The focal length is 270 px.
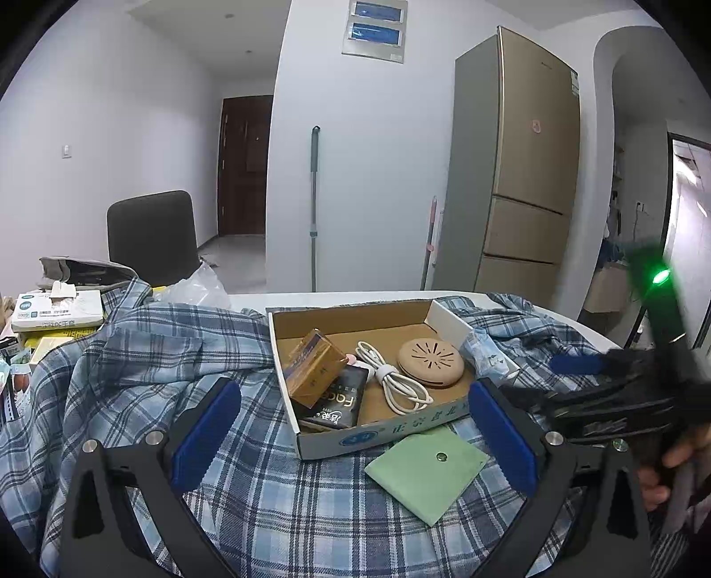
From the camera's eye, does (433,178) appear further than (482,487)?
Yes

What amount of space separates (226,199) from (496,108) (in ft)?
12.339

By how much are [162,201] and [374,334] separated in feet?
2.900

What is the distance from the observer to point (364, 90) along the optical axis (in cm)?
109.1

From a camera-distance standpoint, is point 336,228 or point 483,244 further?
point 336,228

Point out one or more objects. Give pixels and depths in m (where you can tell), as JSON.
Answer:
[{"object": "tan carton", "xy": [313, 369], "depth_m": 0.201}, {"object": "gold fridge", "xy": [528, 169], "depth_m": 0.871}, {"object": "blue plaid shirt", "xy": [147, 355], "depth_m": 0.221}, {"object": "green pouch", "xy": [426, 466], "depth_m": 0.182}, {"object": "black chair", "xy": [153, 235], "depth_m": 0.756}, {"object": "white tissue box", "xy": [58, 306]}]

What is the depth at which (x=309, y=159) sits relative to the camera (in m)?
1.222

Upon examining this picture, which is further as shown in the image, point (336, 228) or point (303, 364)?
point (336, 228)

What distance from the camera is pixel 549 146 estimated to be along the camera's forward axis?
0.823 metres

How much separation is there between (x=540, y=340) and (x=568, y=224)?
42.54 inches

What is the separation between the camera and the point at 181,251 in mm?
871

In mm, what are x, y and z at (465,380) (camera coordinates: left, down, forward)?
(-130, 95, 297)

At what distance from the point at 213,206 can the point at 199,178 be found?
0.687 m

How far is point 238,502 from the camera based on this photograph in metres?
0.142

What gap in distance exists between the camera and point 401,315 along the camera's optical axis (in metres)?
0.394

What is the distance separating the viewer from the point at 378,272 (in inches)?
60.11

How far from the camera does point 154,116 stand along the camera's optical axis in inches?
58.51

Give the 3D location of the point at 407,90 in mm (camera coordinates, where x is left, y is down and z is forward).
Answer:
(-275, -1099, 1105)
